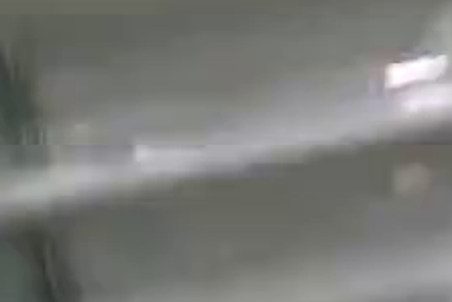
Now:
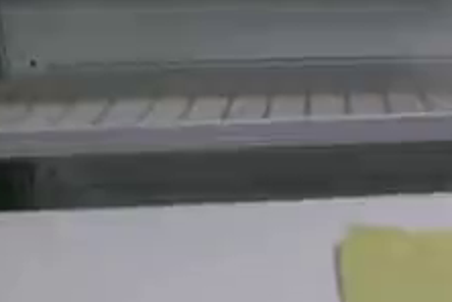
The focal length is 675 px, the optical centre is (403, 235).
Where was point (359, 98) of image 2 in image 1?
out of view
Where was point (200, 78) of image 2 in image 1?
out of view
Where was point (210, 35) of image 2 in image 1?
[260, 300]
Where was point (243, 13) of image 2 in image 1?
[285, 275]
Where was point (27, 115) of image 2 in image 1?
out of view
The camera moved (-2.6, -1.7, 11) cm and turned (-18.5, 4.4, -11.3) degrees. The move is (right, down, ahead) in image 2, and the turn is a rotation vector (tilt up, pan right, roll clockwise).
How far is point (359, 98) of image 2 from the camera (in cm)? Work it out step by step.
In image 1: out of view, so can't triangulate
Estimated depth ≈ 103.3 cm
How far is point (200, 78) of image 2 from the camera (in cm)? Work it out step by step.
In image 1: out of view, so can't triangulate
Estimated depth ≈ 111.7 cm
